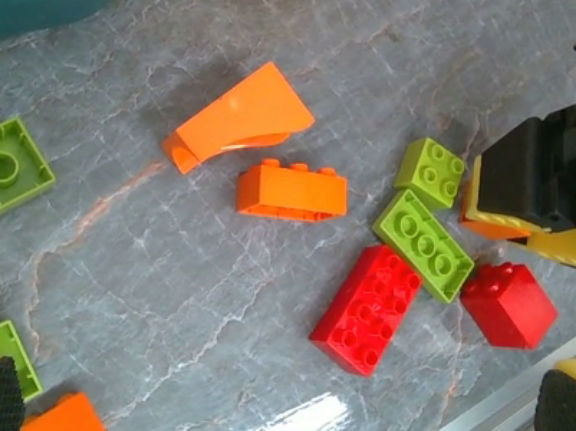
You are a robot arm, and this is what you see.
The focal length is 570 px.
[request] What is the depth gap between the gripper fingertips and the orange wedge, along the approach direction only? No need to be exact. Don't use digits.
[reply] One hundred eighty-seven millimetres.
[request] how far do I still have to push forward to be even with the red brick
No need to be exact. Don't use digits.
[reply] One hundred sixty-six millimetres.
[request] Which way is the red brick from the fingertips, left or right, and how far? No need to be exact. Don't use digits.
[reply] Forty-seven millimetres right.
[request] how far is the orange wedge off the gripper centerline, left or right? No need to be exact. Don't use digits.
[reply] Eighteen millimetres left.
